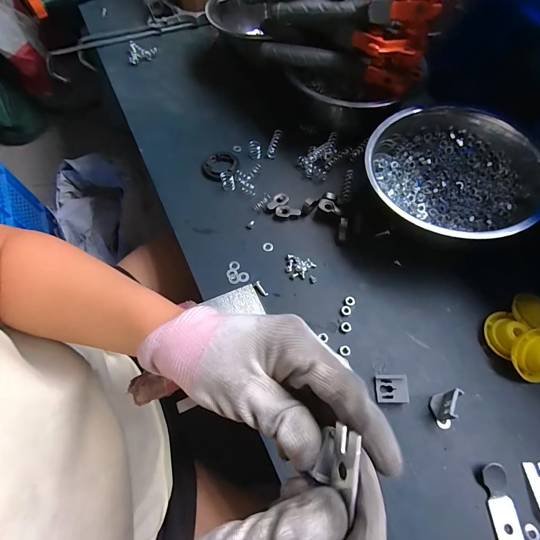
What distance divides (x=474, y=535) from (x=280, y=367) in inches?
9.10

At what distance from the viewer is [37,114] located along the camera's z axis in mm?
1345

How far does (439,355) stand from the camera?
31.2cm

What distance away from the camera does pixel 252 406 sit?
0.559 feet

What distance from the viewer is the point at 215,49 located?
0.51 metres

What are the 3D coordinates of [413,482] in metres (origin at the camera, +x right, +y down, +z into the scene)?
(0.121, 0.179, 0.267)

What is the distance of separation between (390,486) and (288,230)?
10.69 inches

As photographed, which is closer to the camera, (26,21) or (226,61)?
(226,61)

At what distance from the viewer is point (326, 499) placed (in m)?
0.14

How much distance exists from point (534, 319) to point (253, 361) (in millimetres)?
300

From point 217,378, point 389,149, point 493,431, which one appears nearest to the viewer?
point 217,378

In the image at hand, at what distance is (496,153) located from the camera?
365 mm

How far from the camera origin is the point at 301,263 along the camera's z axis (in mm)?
359

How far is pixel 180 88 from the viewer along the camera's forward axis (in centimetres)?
50.5

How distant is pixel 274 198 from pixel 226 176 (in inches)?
2.78

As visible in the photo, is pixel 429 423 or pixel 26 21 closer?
pixel 429 423

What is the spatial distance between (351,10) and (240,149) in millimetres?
206

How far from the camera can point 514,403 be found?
29.0 centimetres

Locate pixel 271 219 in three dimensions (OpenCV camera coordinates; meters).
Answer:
(0.002, -0.062, 0.394)

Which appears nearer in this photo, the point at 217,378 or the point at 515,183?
the point at 217,378

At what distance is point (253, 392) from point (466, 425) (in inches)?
8.95

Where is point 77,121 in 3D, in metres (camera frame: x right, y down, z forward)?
(-0.845, -0.654, 1.441)

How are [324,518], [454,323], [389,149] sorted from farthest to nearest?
[389,149], [454,323], [324,518]
